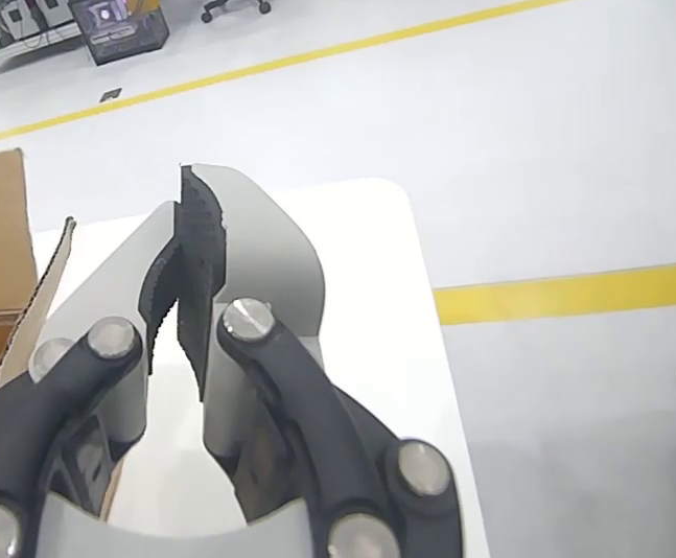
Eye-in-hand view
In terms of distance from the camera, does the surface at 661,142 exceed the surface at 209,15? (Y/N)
N
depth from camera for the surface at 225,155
1.84m
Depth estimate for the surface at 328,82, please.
2.07m
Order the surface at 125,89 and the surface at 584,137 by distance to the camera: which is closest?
The surface at 584,137
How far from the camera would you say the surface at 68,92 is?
2.52m
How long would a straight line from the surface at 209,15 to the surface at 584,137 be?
2.21m
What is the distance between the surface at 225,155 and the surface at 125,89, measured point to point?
1.04m
